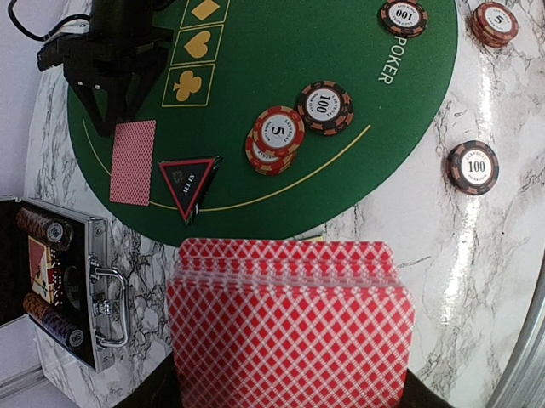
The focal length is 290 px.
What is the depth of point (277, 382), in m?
0.06
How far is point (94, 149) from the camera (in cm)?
29.6
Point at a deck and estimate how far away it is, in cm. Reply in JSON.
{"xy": [289, 327], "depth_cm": 6.1}
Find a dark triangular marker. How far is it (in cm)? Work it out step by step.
Location: (187, 183)
Opposite edges: (189, 160), (193, 213)
Size in the image = √((193 − 189)² + (213 − 160)²) = 53 px
True size ≈ 4.7 cm
Distance = focal length × true size ÷ size in the image = 290 × 4.7 ÷ 53 = 25.7 cm
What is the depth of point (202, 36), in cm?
24.6
